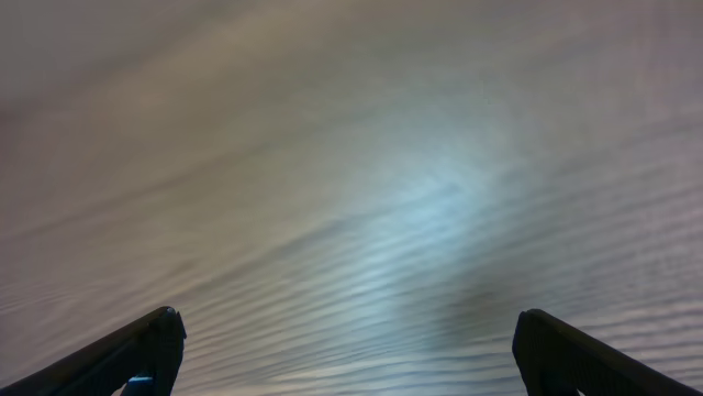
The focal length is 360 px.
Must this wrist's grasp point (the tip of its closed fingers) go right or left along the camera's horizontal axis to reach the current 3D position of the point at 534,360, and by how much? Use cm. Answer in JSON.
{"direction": "right", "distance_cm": 4.5}

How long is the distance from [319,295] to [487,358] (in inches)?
5.53

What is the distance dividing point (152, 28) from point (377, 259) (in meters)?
0.36

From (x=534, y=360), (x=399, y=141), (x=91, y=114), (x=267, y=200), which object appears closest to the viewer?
(x=534, y=360)

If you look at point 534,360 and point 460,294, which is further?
point 460,294

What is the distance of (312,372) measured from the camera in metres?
0.30

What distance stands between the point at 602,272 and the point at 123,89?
49.4cm

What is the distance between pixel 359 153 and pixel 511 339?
0.19m

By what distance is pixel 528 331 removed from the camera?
8.9 centimetres

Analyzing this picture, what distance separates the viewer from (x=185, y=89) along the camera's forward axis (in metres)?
0.38

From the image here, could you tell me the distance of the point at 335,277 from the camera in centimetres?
30.6

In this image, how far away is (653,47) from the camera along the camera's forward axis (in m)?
0.26

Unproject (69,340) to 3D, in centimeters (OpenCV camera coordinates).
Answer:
(-29.6, 15.3, 37.4)

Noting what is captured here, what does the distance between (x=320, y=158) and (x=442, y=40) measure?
0.487ft

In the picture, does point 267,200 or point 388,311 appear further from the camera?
point 267,200

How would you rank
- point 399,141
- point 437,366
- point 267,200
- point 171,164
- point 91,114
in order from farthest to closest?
point 91,114, point 171,164, point 267,200, point 399,141, point 437,366

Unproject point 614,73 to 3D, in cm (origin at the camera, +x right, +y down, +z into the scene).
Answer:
(20.2, -9.4, 26.8)

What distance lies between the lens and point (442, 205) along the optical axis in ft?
0.95

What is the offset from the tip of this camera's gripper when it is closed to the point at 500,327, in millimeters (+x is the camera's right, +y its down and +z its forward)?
(114, 63, 171)

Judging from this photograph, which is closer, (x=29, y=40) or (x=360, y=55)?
(x=360, y=55)

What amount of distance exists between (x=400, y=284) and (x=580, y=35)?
0.798 feet

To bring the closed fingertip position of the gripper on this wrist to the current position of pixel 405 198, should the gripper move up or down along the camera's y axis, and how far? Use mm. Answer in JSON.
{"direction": "up", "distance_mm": 33}

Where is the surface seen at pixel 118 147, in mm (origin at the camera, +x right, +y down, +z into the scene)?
(-255, -54, 392)

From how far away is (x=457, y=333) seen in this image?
274mm

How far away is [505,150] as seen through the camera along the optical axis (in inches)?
11.10

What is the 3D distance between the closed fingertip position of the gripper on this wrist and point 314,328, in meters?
0.23

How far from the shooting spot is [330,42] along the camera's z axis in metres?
0.34
